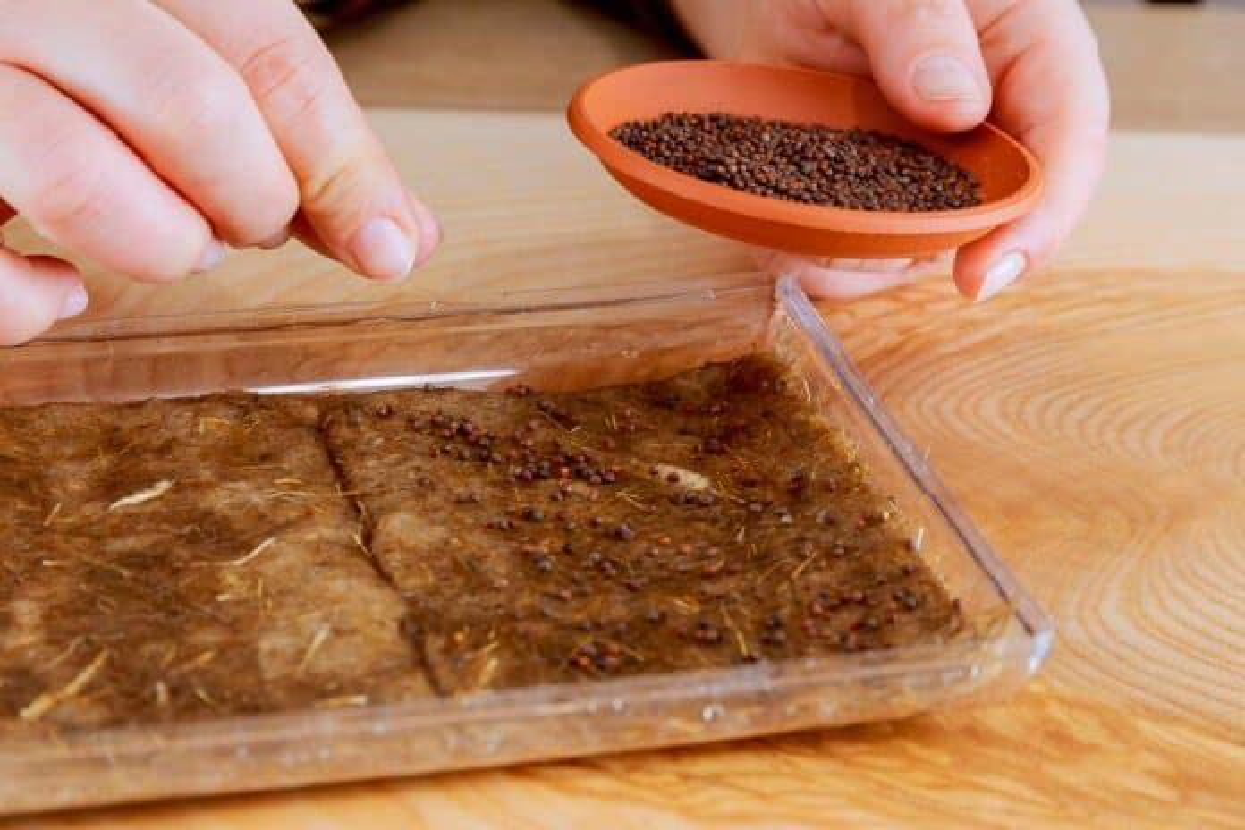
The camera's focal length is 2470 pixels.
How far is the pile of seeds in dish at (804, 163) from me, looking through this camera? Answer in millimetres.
452
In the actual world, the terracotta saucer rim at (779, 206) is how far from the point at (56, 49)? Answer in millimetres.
123
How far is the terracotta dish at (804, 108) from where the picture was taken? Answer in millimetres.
486
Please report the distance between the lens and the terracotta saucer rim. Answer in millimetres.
425
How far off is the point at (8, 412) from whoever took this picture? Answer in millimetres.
424
